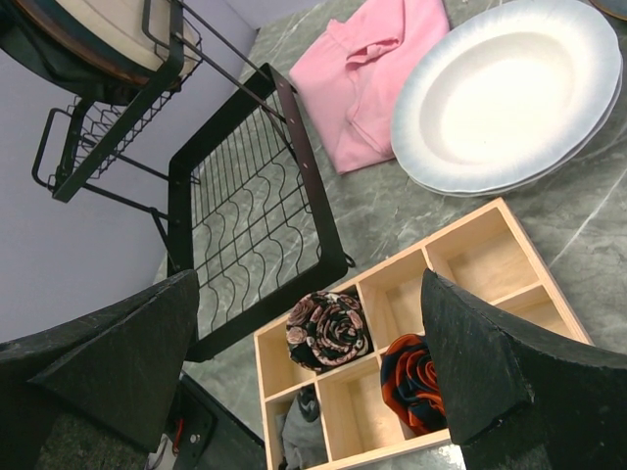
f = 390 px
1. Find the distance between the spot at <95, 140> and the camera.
Around 64.0 centimeters
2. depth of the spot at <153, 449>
Around 11.2 centimeters
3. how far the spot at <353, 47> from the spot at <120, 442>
Around 58.4 centimeters
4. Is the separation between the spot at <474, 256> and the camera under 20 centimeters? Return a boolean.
False
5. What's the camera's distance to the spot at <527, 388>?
Around 6.9 centimeters
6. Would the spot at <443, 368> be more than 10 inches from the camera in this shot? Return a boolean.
False
